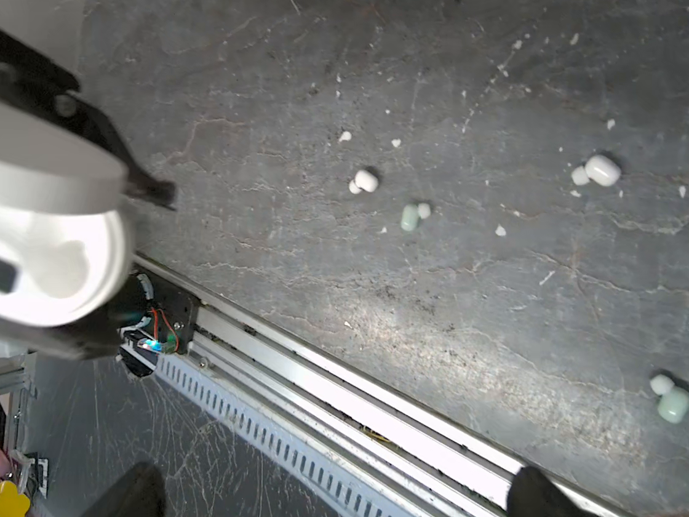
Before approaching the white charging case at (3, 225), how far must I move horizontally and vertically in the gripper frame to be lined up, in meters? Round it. 0.09 to the left / 0.04 up
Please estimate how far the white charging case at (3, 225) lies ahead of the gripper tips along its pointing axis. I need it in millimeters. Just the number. 38
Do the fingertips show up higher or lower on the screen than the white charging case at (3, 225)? lower
